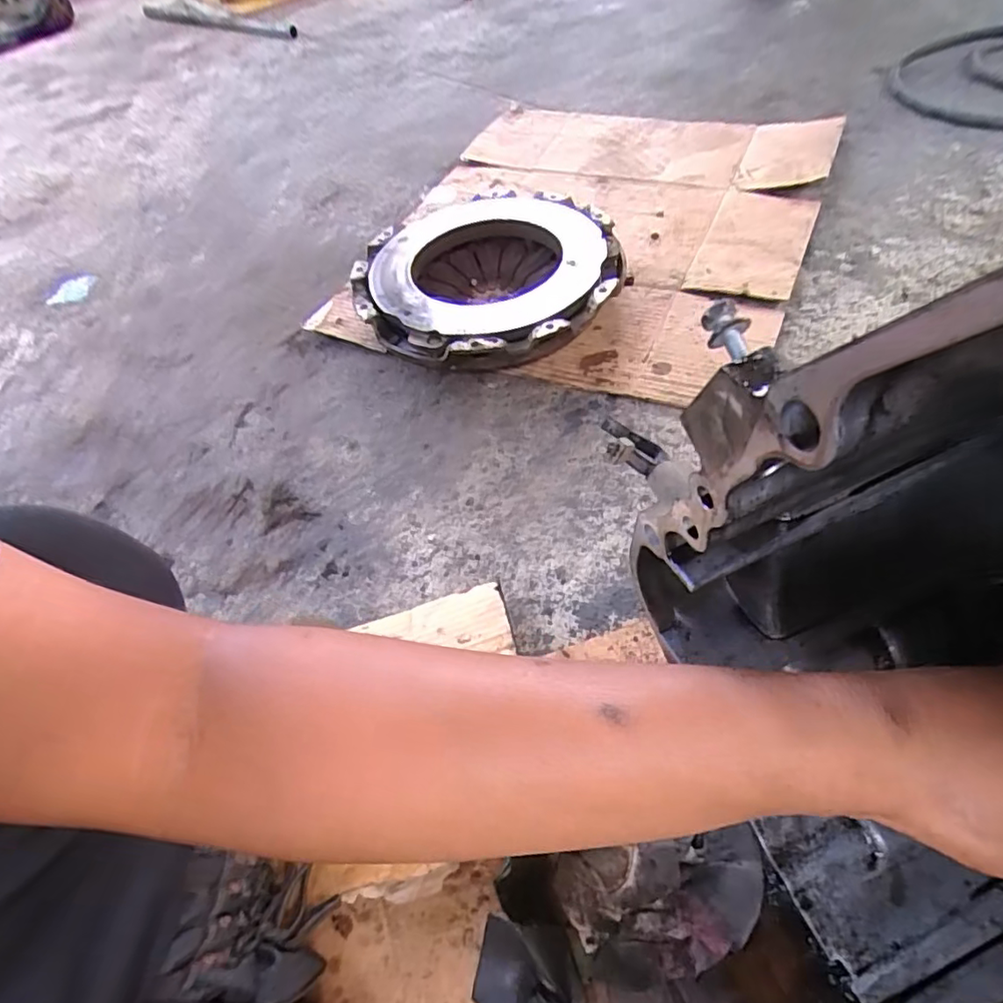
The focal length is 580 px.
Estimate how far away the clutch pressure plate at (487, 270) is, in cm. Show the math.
Edges: (356, 315), (613, 225)
Physical size ≈ 32.7 cm
Size in the image = √((613 - 356)² + (315 - 225)²) = 272 px
Distance = focal length × physical size / size in the image = 580 × 32.7 / 272 = 69.7 cm
